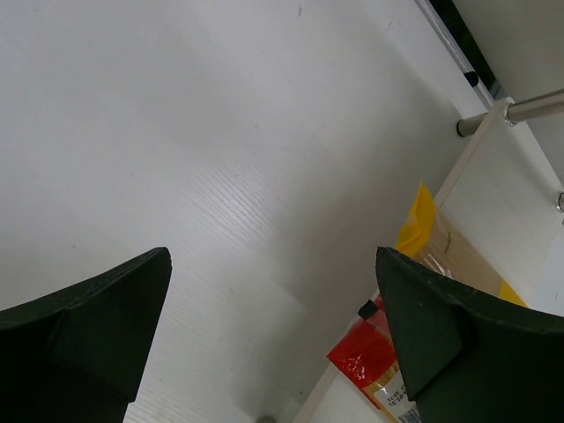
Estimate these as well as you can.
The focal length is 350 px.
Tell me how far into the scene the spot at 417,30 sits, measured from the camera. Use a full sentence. From the viewpoint of this photo, the spot at 417,30 is 44.8 centimeters away.
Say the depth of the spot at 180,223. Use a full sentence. The z-distance from the camera to the spot at 180,223 is 30.2 centimeters.
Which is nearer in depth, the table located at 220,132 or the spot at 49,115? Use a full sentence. Checking the table located at 220,132 against the spot at 49,115, the one with less depth is the spot at 49,115.
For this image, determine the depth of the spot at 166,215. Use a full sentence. From the viewpoint of this photo, the spot at 166,215 is 29.6 centimeters away.
